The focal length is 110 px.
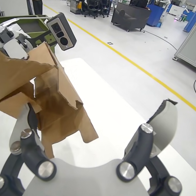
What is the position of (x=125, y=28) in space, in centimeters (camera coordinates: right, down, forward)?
(91.8, -241.8, 377.4)

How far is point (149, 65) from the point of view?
7.465 feet

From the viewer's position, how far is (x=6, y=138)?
1.141 ft

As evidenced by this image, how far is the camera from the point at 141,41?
3173mm

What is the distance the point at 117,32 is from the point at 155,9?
2.338m

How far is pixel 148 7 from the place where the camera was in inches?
163.56

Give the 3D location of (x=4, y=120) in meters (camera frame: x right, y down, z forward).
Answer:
(-0.369, 0.088, 0.385)

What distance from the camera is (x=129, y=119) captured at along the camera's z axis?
49.4 centimetres

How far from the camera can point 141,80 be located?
6.121 feet

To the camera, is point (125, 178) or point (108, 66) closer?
point (125, 178)

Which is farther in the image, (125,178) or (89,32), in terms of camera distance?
(89,32)

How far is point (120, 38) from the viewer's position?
3.001 metres

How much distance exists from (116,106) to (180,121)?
1352 mm

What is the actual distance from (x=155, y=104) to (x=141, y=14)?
3425 mm

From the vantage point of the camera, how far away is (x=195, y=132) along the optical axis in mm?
1347

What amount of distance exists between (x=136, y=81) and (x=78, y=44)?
151.1cm
